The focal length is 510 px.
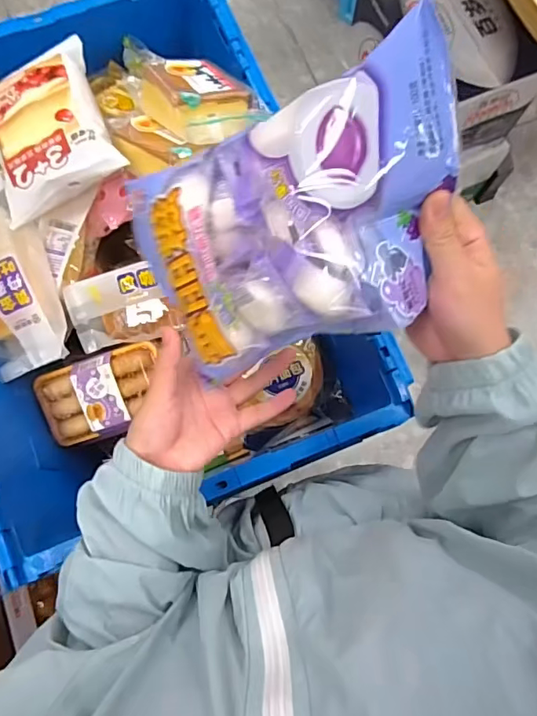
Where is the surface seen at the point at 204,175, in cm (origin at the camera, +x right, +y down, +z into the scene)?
(-3.8, -10.7, 30.0)

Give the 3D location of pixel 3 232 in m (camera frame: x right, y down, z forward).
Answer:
(-0.272, -0.129, 0.523)

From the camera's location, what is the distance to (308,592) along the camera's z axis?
0.28 metres

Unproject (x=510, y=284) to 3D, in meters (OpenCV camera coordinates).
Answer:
(0.702, -0.212, 1.481)

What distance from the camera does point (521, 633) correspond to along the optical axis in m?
0.20

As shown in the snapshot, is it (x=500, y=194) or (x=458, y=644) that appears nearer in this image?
(x=458, y=644)

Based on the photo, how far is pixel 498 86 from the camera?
3.337 ft

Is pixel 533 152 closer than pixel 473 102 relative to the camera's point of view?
No

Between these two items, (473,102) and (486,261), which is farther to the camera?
(473,102)

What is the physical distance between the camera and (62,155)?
0.51m

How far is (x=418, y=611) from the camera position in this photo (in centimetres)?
22.2

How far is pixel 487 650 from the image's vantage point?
19.6 cm

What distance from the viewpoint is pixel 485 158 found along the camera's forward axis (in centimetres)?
128.1

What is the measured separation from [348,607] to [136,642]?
0.15 meters

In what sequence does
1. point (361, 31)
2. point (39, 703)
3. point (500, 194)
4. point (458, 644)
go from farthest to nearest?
1. point (500, 194)
2. point (361, 31)
3. point (39, 703)
4. point (458, 644)

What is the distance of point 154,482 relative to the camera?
34.1 centimetres

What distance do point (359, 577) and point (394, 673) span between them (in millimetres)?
76

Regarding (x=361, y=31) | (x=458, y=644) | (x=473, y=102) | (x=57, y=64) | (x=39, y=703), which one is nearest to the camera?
(x=458, y=644)

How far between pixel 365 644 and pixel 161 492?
17.5 centimetres

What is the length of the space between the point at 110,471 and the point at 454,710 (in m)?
0.26

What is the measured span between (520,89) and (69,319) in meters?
1.01

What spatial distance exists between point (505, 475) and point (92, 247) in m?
0.51

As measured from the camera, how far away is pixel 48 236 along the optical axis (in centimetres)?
56.9
